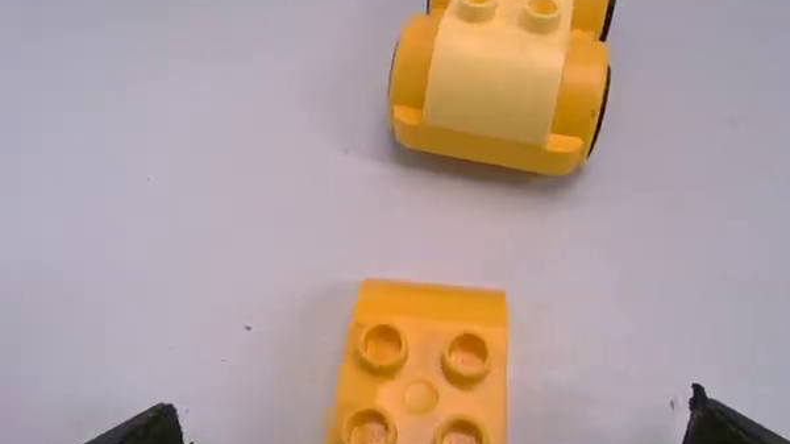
### Where's the block at (421, 403) relative to you, gripper frame, all three ways?
left 0.1 inches, then up 0.3 inches, then back 0.1 inches

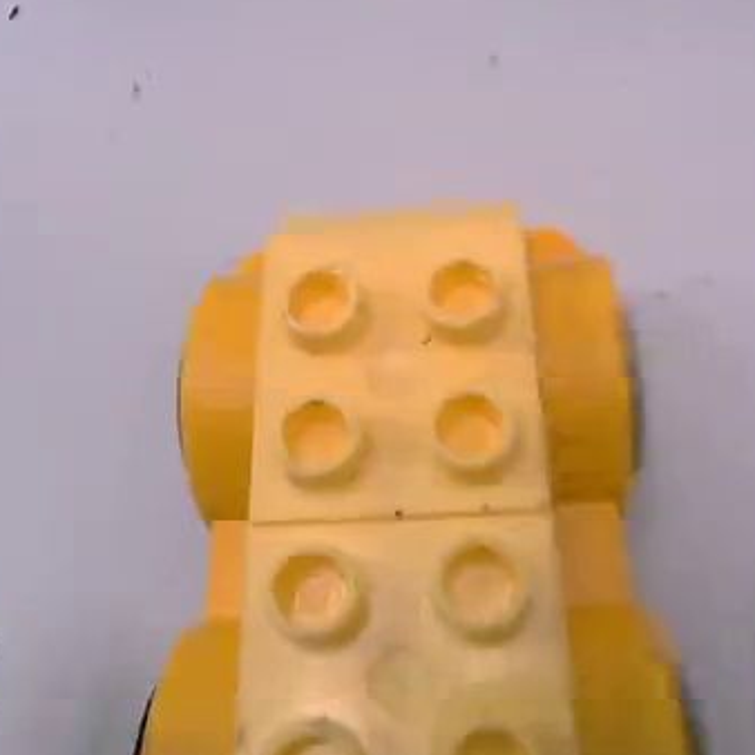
### Where's the car at (407, 510) relative to you, gripper frame, all three ways?
right 0.0 inches, then up 0.6 inches, then forward 0.1 inches

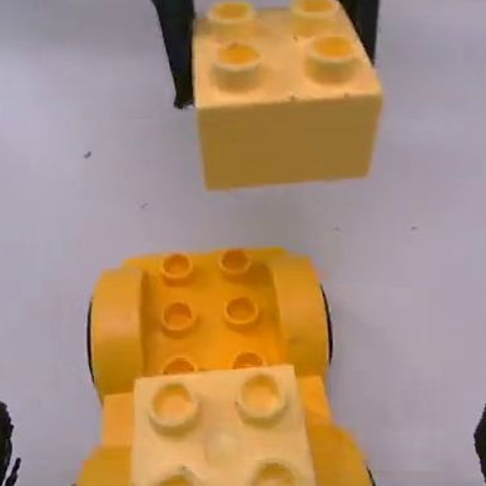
### Where's the block relative to you, gripper frame, all three ways?
right 0.3 inches, then up 2.1 inches, then forward 0.6 inches

